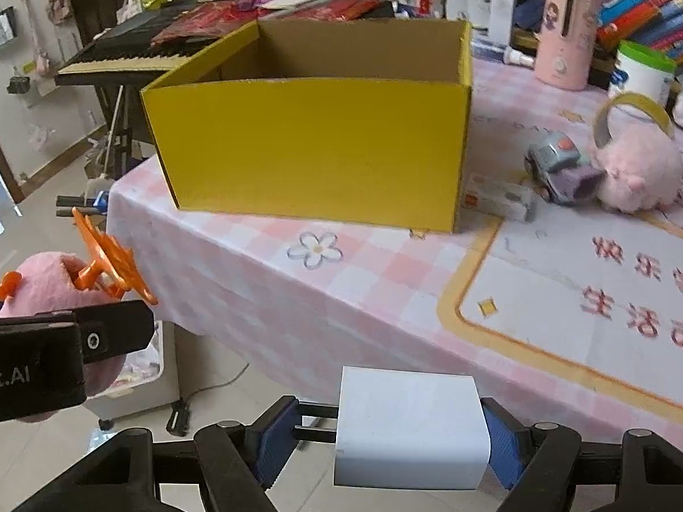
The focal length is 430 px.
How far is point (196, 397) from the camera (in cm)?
104.2
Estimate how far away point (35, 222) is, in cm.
159.7
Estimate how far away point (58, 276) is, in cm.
12.0
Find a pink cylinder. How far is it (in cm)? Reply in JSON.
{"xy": [571, 12], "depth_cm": 45.2}
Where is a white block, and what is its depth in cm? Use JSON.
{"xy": [408, 431], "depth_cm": 12.0}
